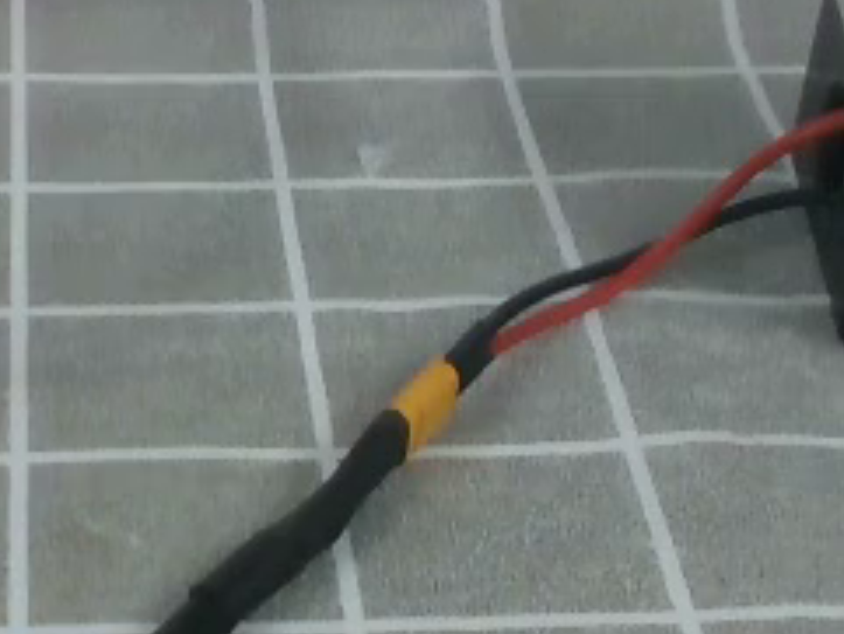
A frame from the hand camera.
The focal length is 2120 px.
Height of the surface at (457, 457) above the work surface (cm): 0.0
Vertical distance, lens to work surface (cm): 21.3
